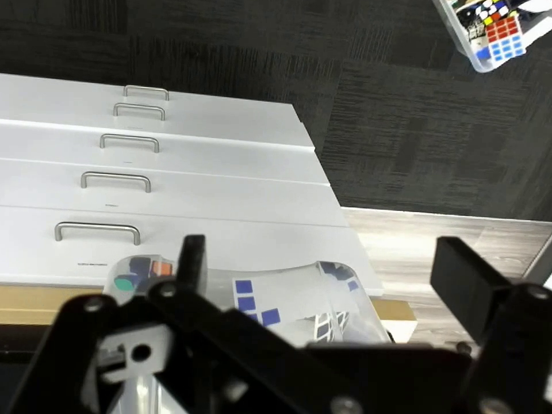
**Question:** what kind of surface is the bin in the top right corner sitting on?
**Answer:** dark grey carpet

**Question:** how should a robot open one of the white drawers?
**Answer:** grip the handle and pull straight out

**Question:** Camera-wise, pixel 103,125 or pixel 528,371, which is closer?
**Answer:** pixel 528,371

**Question:** What is the distance between the camera and pixel 250,211?
**Answer:** ~69.2 cm

**Question:** how far pixel 103,125 from the box near 216,288
**Answer:** ~61.9 cm

**Question:** Which is closest to the camera between pixel 263,238 and the box near 216,288?
**Answer:** the box near 216,288

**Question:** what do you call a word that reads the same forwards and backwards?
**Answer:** it's called a palindrome, like "level".

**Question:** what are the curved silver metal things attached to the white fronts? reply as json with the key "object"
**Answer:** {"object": "drawer handles"}

